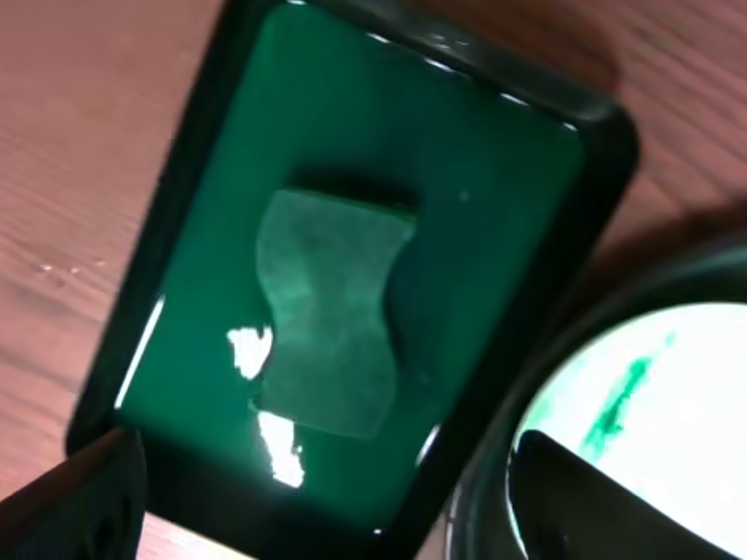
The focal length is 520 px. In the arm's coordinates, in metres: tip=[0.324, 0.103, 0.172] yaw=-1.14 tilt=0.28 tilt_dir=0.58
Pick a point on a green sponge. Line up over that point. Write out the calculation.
Green sponge: pixel (332, 240)
Where the gripper would land: (339, 286)
Gap right in the image ≈ -0.003 m
Gap up in the image ≈ 0.022 m
Image right, in the arm's axes = (cos(yaw), sin(yaw)) = (cos(-1.14), sin(-1.14)) = (0.418, -0.909)
Image up, in the arm's axes = (-sin(yaw), cos(yaw)) = (0.909, 0.418)
Move = gap right * image right + gap up * image up = -0.003 * (0.418, -0.909) + 0.022 * (0.909, 0.418) = (0.019, 0.012) m
New position = tip + move = (0.324, 0.103) + (0.019, 0.012) = (0.343, 0.115) m
Distance to move = sqrt(0.019^2 + 0.012^2) = 0.022 m
Lined up already (within 0.02 m)? 0.022 >= 0.02, so no
